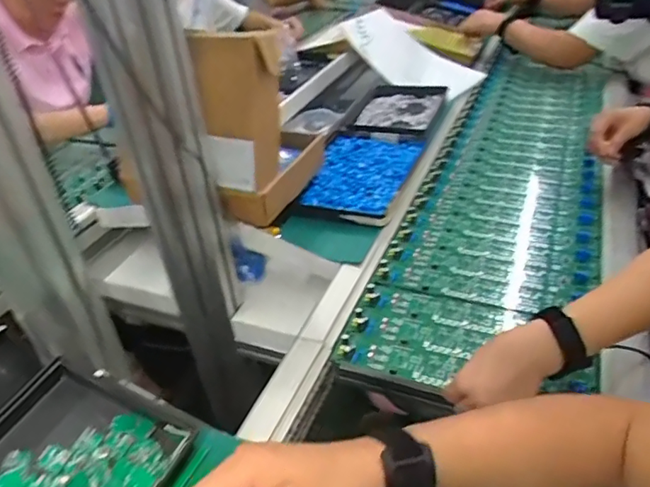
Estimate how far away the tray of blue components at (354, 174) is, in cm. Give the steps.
Edges: (299, 207), (423, 143)
Physical size: about 24.9 cm
Apparent size = sqrt((423 - 299)^2 + (207 - 143)^2) = 140 px
Focal length: about 530 px
Depth = focal length * physical size / apparent size = 530 * 24.9 / 140 = 94.3 cm
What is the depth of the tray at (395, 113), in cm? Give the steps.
Edges: (344, 126), (446, 88)
Physical size: about 23.4 cm
Apparent size = sqrt((446 - 344)^2 + (126 - 88)^2) = 109 px
Depth = focal length * physical size / apparent size = 530 * 23.4 / 109 = 113.8 cm
